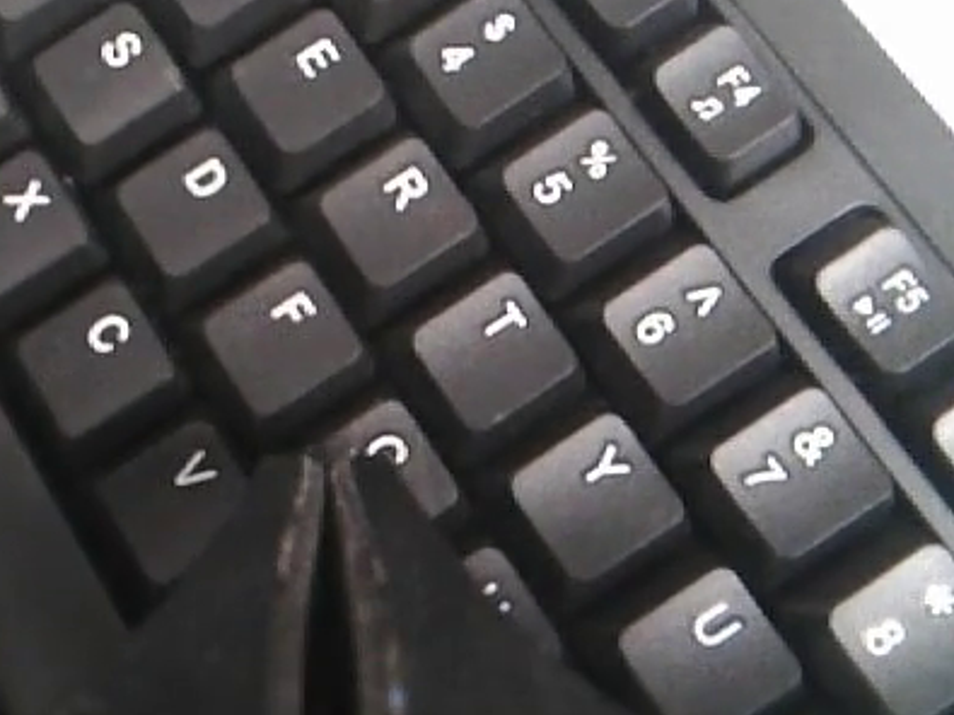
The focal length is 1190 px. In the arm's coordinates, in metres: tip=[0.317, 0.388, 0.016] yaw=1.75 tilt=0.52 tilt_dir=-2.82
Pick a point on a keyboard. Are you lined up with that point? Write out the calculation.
Keyboard: at (100, 124)
Spot straight below the gripper: (328, 597)
Error right in the picture ≈ -0.028 m
Error up in the picture ≈ 0.054 m
Picture right, in the arm's axes = (cos(yaw), sin(yaw)) = (cos(1.75), sin(1.75)) = (-0.178, 0.984)
Picture up, in the arm's axes = (-sin(yaw), cos(yaw)) = (-0.984, -0.178)
Move = error right × picture right + error up × picture up = -0.028 × (-0.178, 0.984) + 0.054 × (-0.984, -0.178) = (-0.048, -0.037) m
Target = tip + move = (0.317, 0.388) + (-0.048, -0.037) = (0.269, 0.351) m
Length of the move = √((-0.048)² + (-0.037)²) = 0.061 m
Lined up (within 0.02 m)? 0.061 ≥ 0.02, so no
